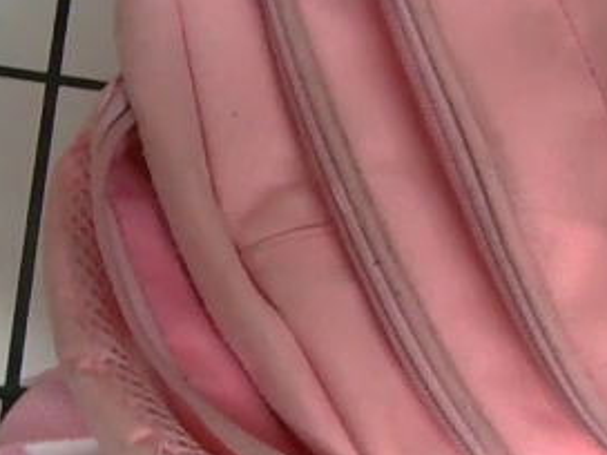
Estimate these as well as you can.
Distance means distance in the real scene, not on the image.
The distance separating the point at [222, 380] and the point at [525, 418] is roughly 0.07 m.
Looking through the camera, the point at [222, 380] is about 0.22 m away.
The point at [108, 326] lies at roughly 0.21 m from the camera.
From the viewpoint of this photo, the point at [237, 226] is 0.22 m away.
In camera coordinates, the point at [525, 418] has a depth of 0.19 m.
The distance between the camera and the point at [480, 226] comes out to 0.20 m.
